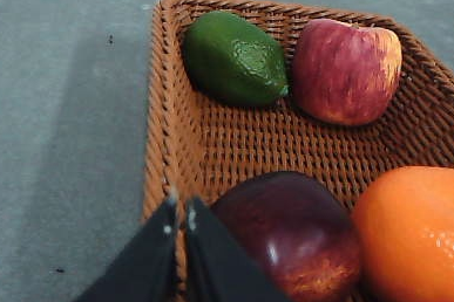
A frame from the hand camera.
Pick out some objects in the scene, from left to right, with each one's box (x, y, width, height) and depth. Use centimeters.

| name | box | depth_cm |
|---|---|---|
| green avocado | [182, 11, 105, 96] | 35.4 |
| red apple | [291, 19, 111, 106] | 33.9 |

